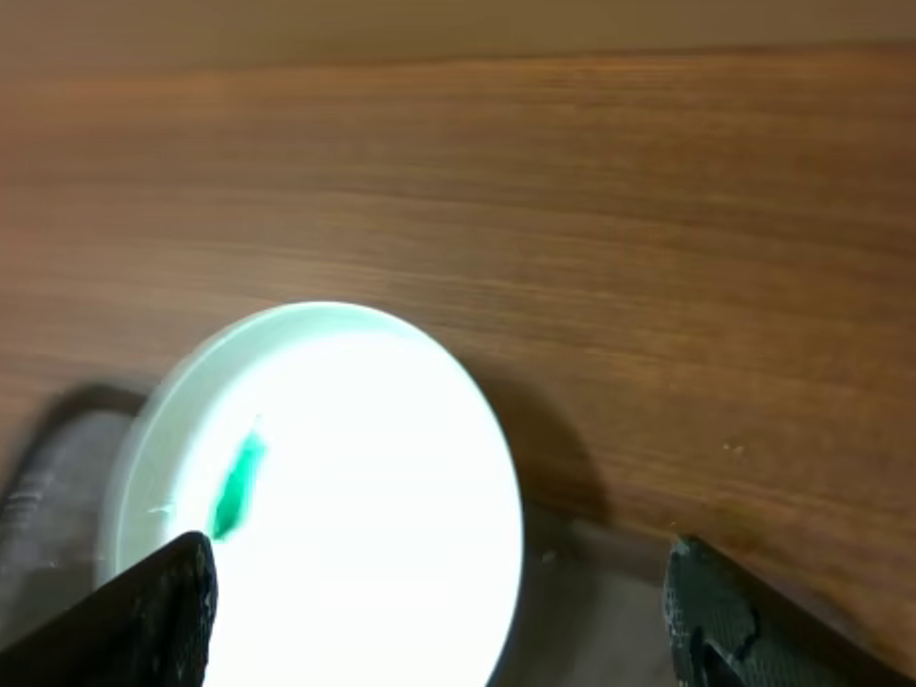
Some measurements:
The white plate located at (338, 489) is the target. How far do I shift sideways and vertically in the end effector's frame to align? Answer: Left by 4.5 centimeters / down by 10.6 centimeters.
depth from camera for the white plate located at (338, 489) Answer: 27.5 centimeters.
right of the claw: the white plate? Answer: No.
